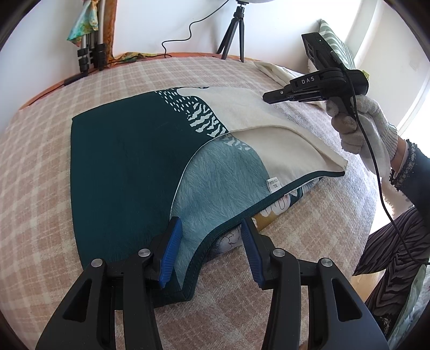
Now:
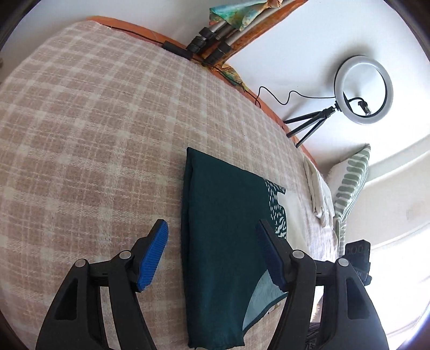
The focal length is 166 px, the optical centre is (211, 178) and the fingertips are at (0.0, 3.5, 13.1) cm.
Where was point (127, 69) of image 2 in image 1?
[42, 116]
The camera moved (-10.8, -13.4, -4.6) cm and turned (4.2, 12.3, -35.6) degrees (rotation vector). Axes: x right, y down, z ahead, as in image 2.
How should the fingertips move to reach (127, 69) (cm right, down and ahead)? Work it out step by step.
Match in image 1: (42, 116)
Lens distortion: too large to triangulate
Estimated depth ~ 16.7 cm
Right of the camera ~ -11.4 cm
Down from the camera ~ -14.8 cm
From the fingertips = (right, down, depth) - fingertips = (-11.4, -14.8, 16.7) - (0.0, 3.5, 13.1) = (-11.4, -18.3, 3.6) cm
If I closed now, would that point be between the fingertips? no
